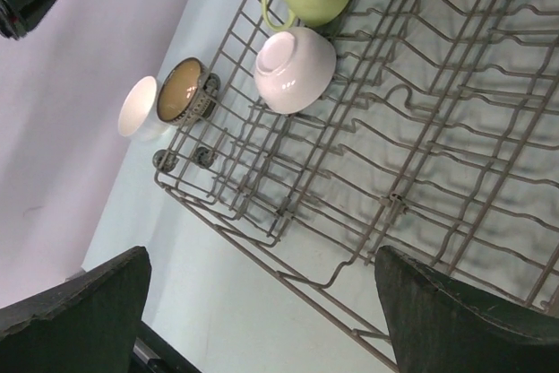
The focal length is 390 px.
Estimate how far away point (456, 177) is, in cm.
33.8
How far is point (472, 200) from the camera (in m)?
0.32
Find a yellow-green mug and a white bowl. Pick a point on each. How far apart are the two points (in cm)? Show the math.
Yellow-green mug: at (310, 8), depth ≈ 47.9 cm
White bowl: at (294, 66), depth ≈ 45.2 cm
Gap across the image ≈ 8.6 cm
Depth gap = 47.9 − 45.2 = 2.7 cm
Total distance = √(gap across the image² + depth gap²) = √(8.6² + 2.7²) = 9.0 cm
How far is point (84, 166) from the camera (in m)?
0.80
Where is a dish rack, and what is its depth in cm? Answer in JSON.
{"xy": [458, 157], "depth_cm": 34.3}
